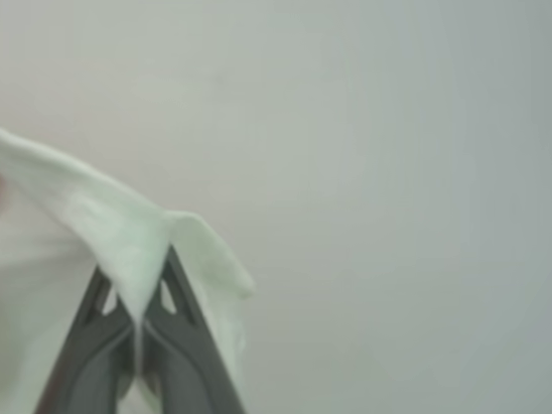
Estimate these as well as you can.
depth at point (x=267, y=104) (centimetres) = 22.7
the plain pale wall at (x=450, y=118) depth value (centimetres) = 25.3
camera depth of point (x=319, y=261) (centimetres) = 23.2
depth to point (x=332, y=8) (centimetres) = 22.3
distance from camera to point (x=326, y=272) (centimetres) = 23.2
